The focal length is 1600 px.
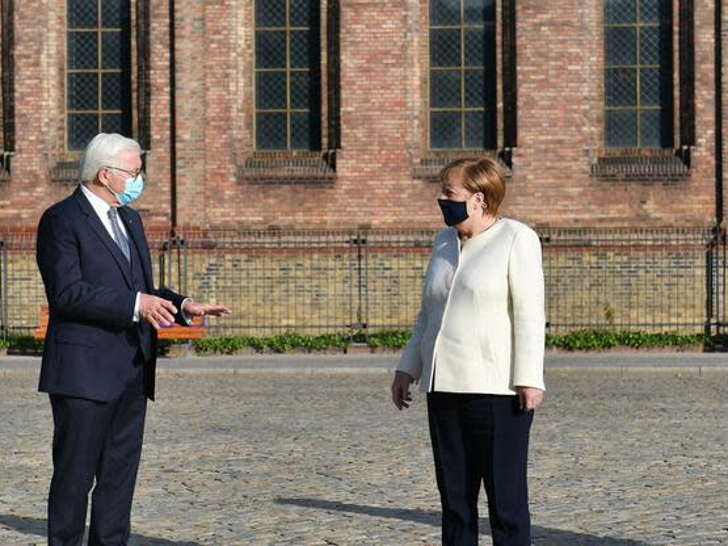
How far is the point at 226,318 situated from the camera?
2620cm

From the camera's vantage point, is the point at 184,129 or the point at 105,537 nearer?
the point at 105,537

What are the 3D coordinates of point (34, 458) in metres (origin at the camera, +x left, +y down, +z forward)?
(2.39, 1.35, 11.56)

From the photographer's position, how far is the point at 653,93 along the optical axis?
91.2 ft

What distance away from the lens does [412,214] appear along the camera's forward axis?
27.1 metres

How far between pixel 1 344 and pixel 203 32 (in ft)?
20.9

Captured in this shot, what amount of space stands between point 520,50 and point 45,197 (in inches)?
333

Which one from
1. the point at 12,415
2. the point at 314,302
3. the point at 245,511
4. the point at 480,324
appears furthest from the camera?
the point at 314,302

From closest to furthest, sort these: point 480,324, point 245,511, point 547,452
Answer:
point 480,324 → point 245,511 → point 547,452

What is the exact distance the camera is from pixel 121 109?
2784 cm

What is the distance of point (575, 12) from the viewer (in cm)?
2703

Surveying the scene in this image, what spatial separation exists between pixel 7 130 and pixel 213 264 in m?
4.52

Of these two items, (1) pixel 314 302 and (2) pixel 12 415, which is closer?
(2) pixel 12 415

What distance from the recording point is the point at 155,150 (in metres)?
27.1

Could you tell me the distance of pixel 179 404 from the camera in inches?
641

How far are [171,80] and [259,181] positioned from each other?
2259 mm

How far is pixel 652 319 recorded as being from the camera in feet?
86.3

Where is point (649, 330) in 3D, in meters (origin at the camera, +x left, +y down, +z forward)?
(-4.67, 0.93, 26.33)

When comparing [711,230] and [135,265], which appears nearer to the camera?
[135,265]

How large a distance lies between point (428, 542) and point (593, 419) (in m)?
6.47

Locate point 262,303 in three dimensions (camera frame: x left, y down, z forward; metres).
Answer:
(1.67, 0.51, 26.43)

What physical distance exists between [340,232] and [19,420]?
41.7 feet

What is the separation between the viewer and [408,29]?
27.2 meters
